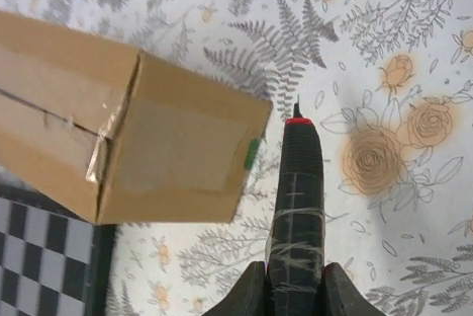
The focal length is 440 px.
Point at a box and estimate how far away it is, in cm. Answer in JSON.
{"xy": [119, 132], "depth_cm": 22.4}
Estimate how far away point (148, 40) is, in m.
0.387
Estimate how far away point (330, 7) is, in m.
0.296
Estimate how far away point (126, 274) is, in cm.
39.6
